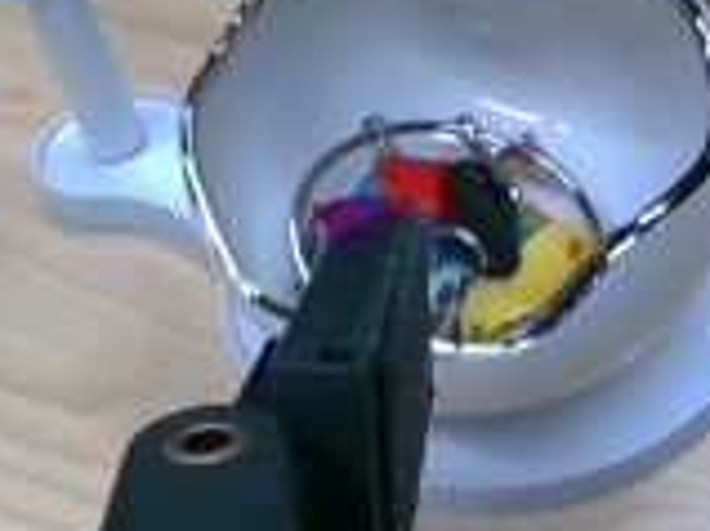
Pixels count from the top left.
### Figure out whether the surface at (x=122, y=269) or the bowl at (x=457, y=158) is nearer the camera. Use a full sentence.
In the depth comparison of the bowl at (x=457, y=158) and the surface at (x=122, y=269), the closer one is the bowl at (x=457, y=158).

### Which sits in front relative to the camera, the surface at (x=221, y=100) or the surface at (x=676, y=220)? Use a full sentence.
Of the two, the surface at (x=221, y=100) and the surface at (x=676, y=220), the one nearest the camera is the surface at (x=676, y=220).

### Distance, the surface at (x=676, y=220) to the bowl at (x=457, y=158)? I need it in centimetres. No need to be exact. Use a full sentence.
The surface at (x=676, y=220) and the bowl at (x=457, y=158) sit about 9 cm from each other.

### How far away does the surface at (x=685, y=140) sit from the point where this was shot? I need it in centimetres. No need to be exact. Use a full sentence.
Relative to the camera, the surface at (x=685, y=140) sits at a depth of 23 cm.

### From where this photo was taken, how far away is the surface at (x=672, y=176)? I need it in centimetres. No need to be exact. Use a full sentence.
Relative to the camera, the surface at (x=672, y=176) sits at a depth of 24 cm.

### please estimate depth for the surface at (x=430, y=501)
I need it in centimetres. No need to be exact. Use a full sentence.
Looking through the camera, the surface at (x=430, y=501) is about 25 cm away.

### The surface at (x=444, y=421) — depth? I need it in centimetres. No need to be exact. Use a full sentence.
Along the camera's viewing axis, the surface at (x=444, y=421) is 26 cm out.

